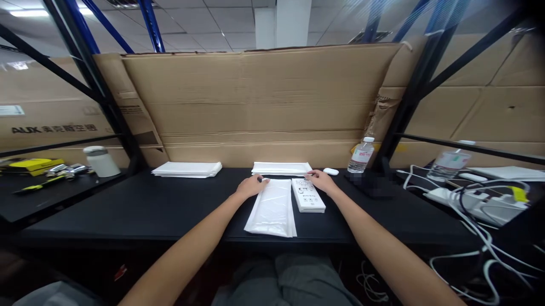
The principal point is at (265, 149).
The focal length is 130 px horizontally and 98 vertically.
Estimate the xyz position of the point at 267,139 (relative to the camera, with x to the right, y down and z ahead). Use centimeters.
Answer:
(0.9, -6.2, 58.7)

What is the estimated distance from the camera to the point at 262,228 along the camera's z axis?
0.978ft

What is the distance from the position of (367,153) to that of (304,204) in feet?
1.313

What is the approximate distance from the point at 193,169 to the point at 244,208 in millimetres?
346

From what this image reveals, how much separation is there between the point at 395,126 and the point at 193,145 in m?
0.867

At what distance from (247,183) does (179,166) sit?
35.6 cm

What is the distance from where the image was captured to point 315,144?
0.591 metres

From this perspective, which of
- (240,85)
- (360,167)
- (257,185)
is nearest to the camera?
(257,185)

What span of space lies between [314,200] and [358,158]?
1.104ft

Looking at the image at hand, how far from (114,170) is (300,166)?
0.853m

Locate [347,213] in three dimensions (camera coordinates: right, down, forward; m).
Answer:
(0.197, 0.201, 0.312)

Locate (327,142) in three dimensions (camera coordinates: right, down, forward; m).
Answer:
(0.280, -0.045, 0.590)

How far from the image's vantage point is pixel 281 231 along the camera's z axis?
29.1 centimetres

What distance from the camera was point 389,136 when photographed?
550 mm

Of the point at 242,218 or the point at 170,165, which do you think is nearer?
the point at 242,218

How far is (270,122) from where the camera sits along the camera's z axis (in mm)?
558

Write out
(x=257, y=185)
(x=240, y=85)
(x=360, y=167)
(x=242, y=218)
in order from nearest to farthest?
(x=242, y=218)
(x=257, y=185)
(x=240, y=85)
(x=360, y=167)

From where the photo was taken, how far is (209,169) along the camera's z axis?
0.570m

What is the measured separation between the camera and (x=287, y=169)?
0.574 m

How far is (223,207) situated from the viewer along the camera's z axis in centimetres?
33.0

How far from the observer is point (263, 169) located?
57.3 cm

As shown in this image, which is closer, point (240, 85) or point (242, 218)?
point (242, 218)
